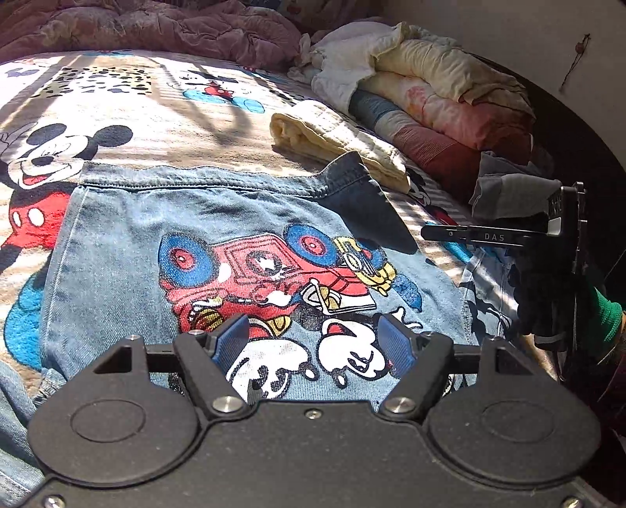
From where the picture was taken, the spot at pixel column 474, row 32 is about 99.4 centimetres away.
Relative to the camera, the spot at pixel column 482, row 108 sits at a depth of 61.3 centimetres.
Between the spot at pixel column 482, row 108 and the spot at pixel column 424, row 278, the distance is 61.7 centimetres.
